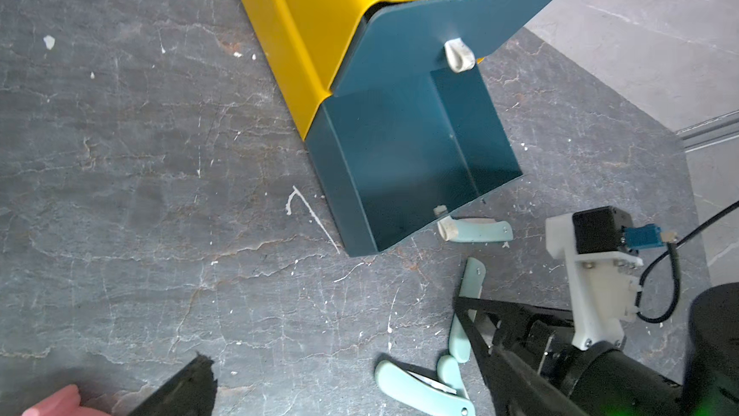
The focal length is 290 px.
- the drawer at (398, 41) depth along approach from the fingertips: 13.2 cm
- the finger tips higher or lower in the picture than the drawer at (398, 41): lower
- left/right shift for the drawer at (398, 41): 2.6 cm to the right
